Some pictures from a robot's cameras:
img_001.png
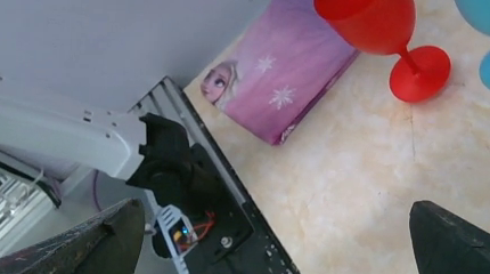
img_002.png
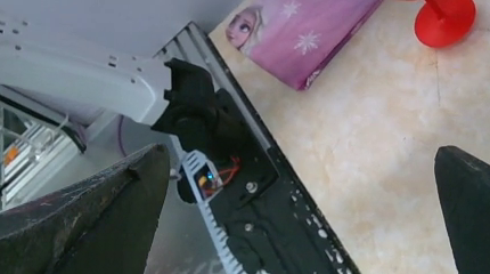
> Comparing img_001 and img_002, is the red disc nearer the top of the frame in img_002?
Yes.
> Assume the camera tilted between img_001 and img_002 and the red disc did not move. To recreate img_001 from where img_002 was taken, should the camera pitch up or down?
Up.
